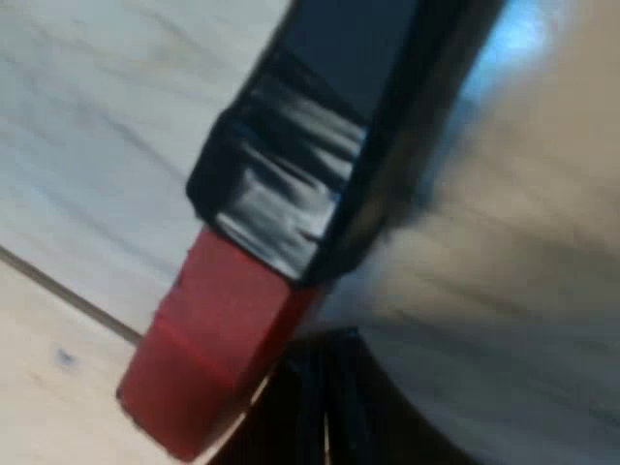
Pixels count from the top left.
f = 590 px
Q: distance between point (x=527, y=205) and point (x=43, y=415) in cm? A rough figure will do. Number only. 14
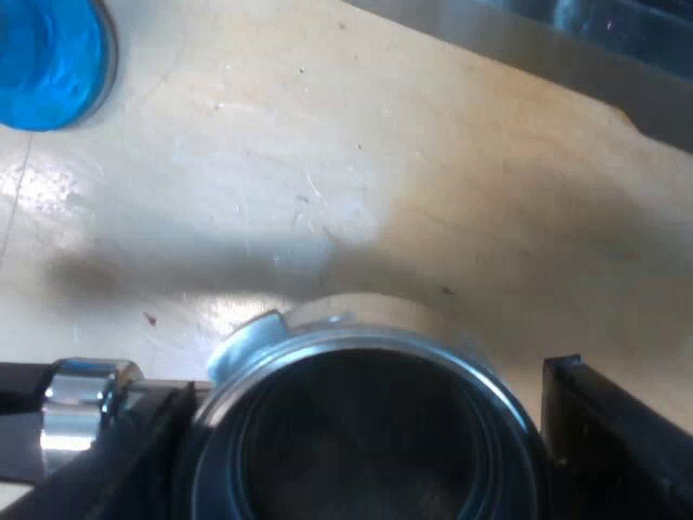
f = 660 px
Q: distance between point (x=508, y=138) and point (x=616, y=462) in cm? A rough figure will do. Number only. 13
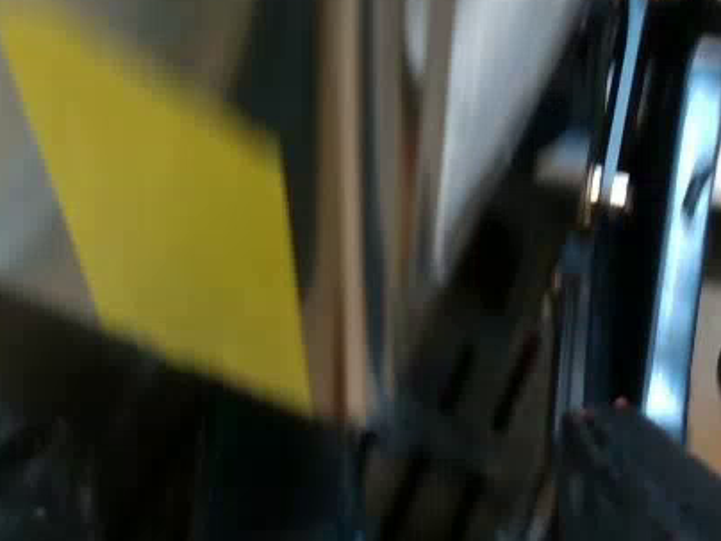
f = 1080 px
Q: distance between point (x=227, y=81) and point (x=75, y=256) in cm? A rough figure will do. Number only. 4
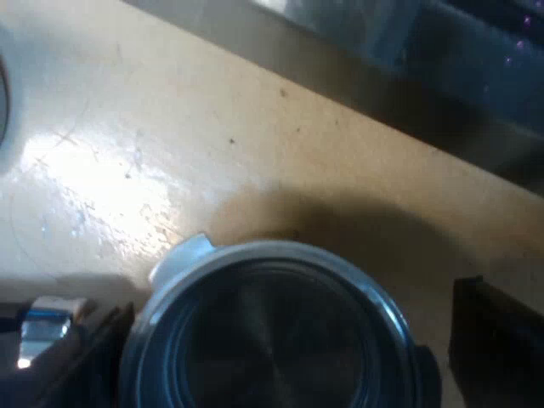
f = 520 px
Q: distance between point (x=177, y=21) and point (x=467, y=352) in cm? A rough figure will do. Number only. 10
